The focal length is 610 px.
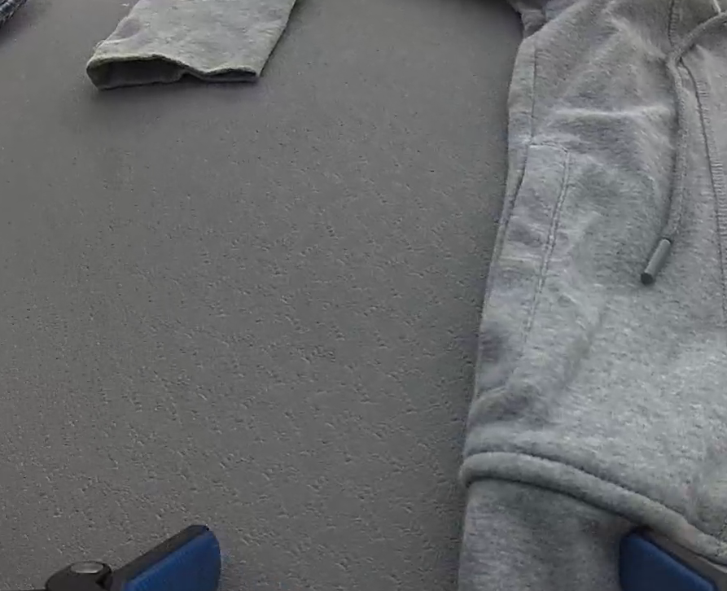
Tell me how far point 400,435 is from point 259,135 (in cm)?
14.1

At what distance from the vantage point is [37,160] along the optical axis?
0.835 ft

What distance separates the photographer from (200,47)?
0.899 ft

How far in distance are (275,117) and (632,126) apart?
0.145 metres

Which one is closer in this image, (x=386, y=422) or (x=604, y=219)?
(x=386, y=422)

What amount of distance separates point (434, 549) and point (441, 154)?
0.148 meters

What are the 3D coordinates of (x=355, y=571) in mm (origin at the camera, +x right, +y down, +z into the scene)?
(-3, 72, 149)

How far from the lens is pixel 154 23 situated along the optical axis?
28.3cm

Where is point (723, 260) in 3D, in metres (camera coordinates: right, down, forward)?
(0.127, -0.017, 0.191)

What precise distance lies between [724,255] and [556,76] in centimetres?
10.8

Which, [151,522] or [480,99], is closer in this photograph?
[151,522]

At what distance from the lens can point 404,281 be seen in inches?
7.90

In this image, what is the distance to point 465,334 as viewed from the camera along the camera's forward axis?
18.8 cm

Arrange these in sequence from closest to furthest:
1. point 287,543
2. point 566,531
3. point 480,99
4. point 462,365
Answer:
point 566,531 → point 287,543 → point 462,365 → point 480,99

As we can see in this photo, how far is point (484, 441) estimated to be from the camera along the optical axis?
143 millimetres

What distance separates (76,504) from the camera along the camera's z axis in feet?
0.532

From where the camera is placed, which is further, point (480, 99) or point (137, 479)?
point (480, 99)

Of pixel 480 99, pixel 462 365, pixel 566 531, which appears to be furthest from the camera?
pixel 480 99

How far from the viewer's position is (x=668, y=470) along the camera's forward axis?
0.442 ft

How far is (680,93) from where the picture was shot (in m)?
0.239

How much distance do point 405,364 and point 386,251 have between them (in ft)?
0.143

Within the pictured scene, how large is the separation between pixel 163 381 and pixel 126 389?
0.013 m

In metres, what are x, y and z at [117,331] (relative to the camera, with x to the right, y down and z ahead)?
(-0.084, 0.010, 0.196)
